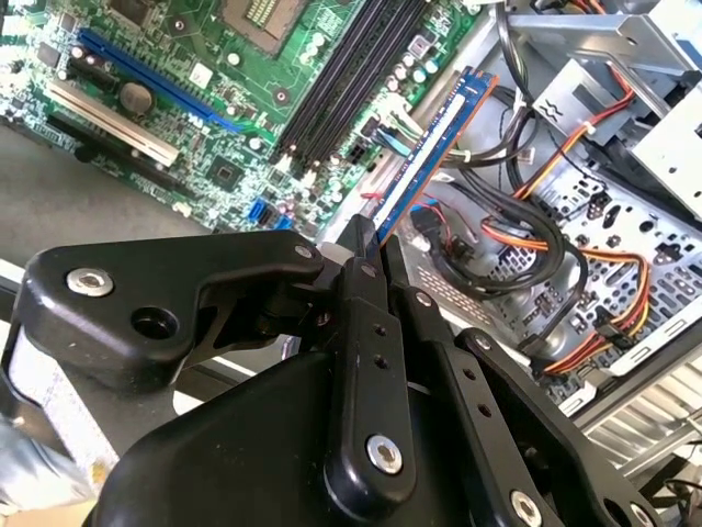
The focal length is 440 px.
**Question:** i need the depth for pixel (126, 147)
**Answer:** About 30.6 cm

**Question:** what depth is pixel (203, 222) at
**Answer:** About 34.4 cm

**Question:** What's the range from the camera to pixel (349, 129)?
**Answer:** About 31.3 cm

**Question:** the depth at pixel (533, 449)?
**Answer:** About 9.1 cm

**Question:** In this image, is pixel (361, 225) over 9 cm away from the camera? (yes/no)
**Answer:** Yes

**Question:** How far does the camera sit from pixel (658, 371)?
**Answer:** About 24.1 cm

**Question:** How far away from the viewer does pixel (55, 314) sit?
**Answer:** About 6.6 cm

